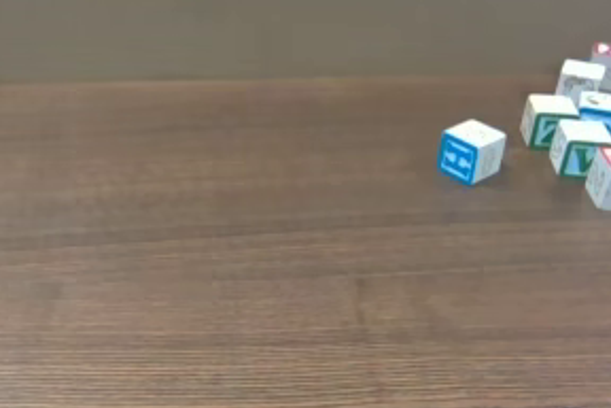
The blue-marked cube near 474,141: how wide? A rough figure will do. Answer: roughly 4 centimetres
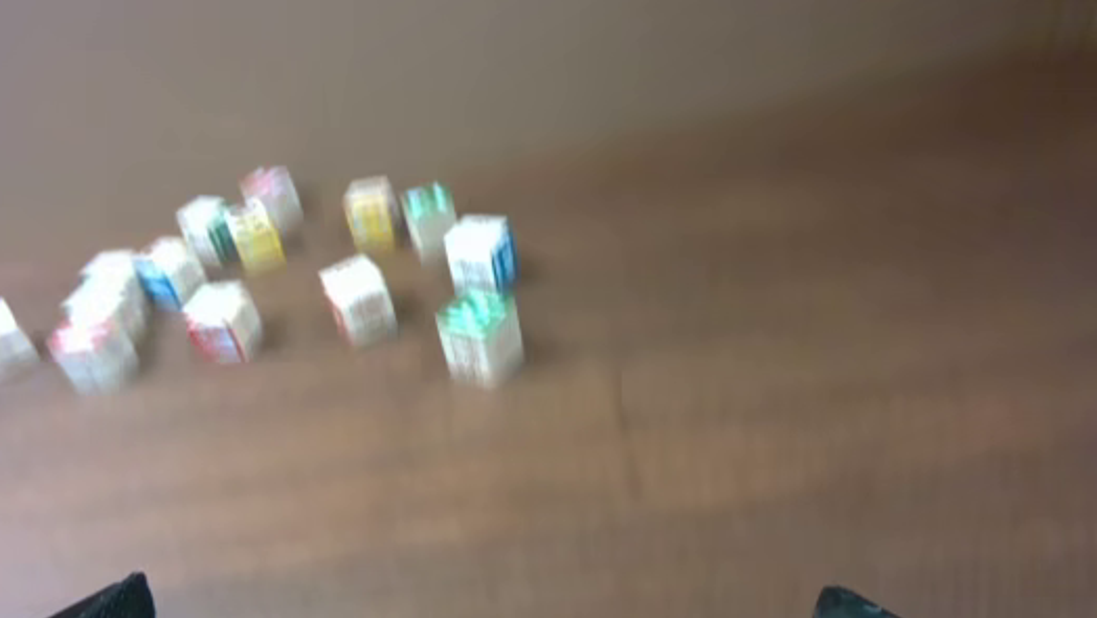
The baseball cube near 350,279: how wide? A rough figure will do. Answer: roughly 3 centimetres
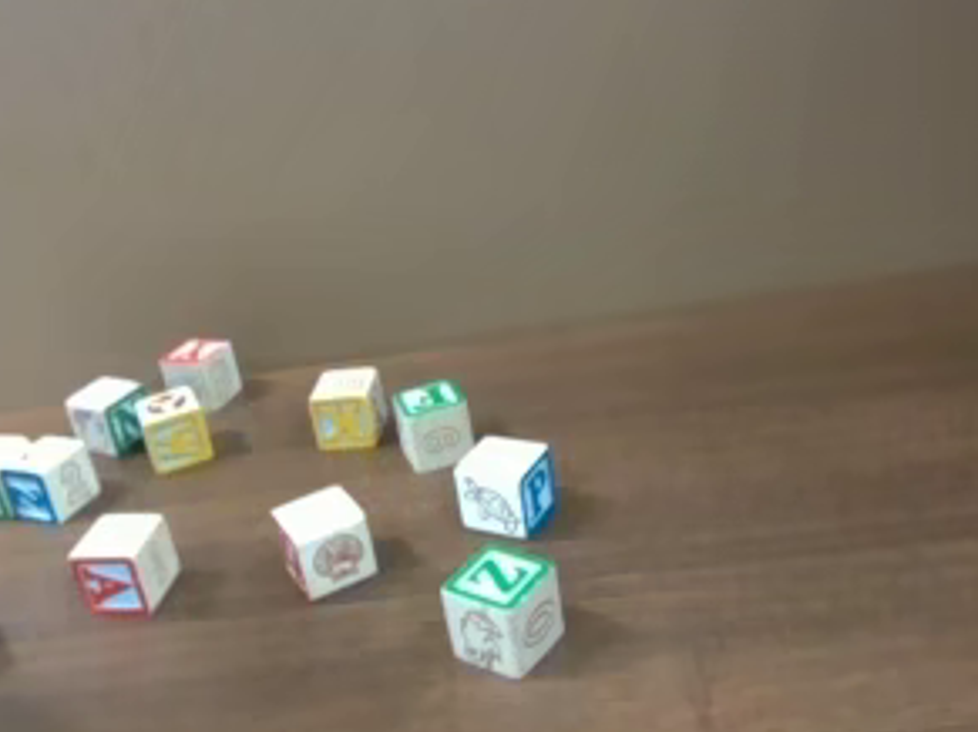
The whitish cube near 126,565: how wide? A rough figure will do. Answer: roughly 4 centimetres
